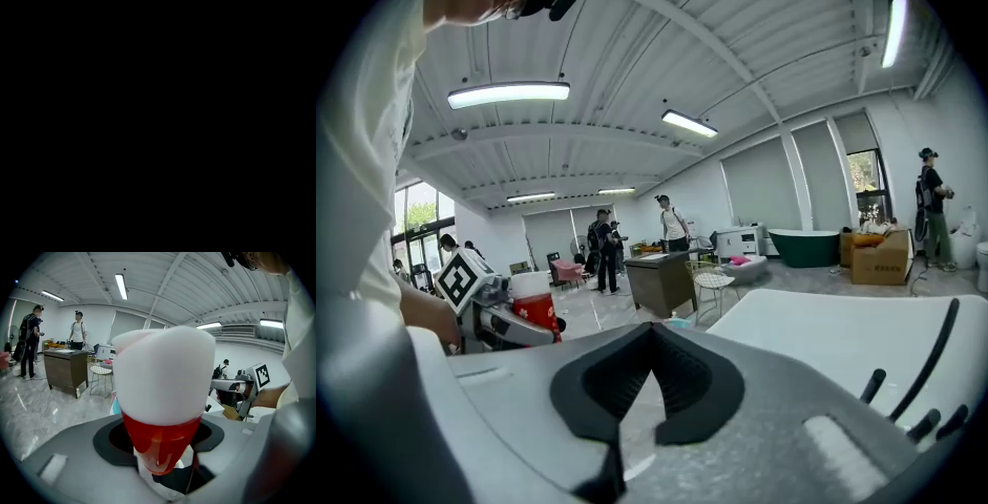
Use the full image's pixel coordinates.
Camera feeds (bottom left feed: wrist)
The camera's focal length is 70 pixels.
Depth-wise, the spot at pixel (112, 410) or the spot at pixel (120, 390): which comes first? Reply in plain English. Pretty sure it's the spot at pixel (120, 390).
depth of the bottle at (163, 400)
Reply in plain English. About 6.2 cm from the camera.
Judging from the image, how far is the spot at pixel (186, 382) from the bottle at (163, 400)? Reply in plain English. 2.5 cm or so.
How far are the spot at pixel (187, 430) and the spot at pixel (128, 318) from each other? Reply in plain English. About 394.9 cm, straight-line.
